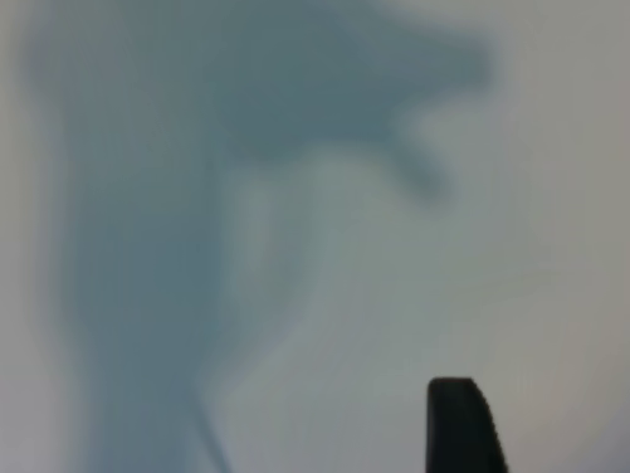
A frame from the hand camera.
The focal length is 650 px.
The point at (193,27) has a depth from the camera of 0.240 m.
The point at (323,206) has a depth from the camera of 0.244 m.
The point at (518,54) sits 0.233 m from the camera.
From the lens, the point at (277,438) is about 0.253 m away.
